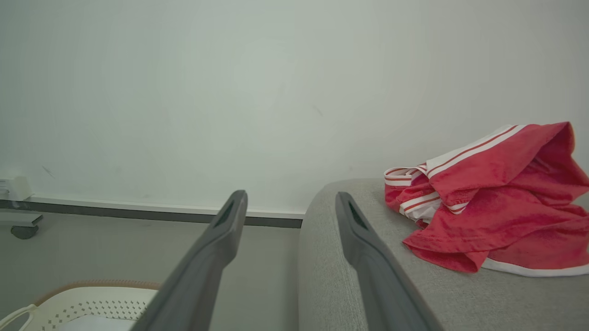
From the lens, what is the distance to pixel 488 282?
0.784 ft

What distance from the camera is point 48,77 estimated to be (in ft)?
1.942

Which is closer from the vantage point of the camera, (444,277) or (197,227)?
(444,277)

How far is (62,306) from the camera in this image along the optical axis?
1.367 feet

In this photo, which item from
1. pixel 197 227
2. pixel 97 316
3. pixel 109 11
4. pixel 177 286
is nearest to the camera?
pixel 177 286

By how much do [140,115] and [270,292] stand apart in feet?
2.075

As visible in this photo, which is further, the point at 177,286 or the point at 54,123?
the point at 54,123

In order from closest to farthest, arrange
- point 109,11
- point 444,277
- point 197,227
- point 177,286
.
1. point 177,286
2. point 444,277
3. point 109,11
4. point 197,227

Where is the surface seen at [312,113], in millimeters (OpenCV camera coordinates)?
(55, -204, 644)

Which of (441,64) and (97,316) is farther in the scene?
(441,64)

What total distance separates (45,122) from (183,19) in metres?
0.555

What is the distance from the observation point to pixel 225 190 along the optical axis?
0.773m

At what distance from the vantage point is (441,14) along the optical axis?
520mm

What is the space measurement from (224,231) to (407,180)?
32.7cm

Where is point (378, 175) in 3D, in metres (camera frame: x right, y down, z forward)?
(0.280, -0.027, 0.739)

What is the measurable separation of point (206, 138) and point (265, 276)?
453 mm

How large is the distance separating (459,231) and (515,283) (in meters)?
0.080

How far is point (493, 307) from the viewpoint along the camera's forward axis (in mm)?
216

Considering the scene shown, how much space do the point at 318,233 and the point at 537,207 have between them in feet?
0.933

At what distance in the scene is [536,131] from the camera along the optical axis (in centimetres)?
24.2

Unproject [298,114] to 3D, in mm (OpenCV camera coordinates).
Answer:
(15, -200, 647)

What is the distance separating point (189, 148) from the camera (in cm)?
69.8

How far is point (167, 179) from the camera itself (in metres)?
0.752
